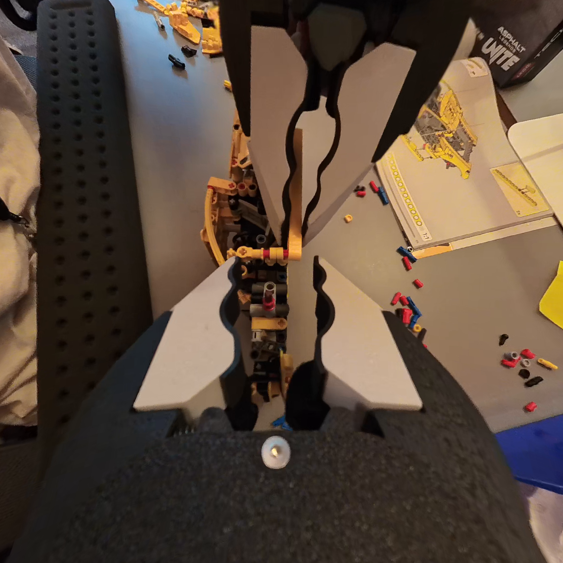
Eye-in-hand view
[request] depth of the point at column 447, row 354
Give it in centimetres.
[reply] 25.2 centimeters
[request] depth of the instruction booklet seen at column 455, row 170
Give it in centimetres.
[reply] 31.6 centimeters
[request] depth of the point at column 251, row 19
Give it in centimetres.
[reply] 9.8 centimeters
[request] depth of the partly built model seen at column 268, row 311
Give it in centimetres.
[reply] 15.4 centimeters
[request] depth of the point at column 255, row 29
Give it in centimetres.
[reply] 9.8 centimeters
[request] depth of the grey table seen at column 461, row 292
Give it in centimetres.
[reply] 27.2 centimeters
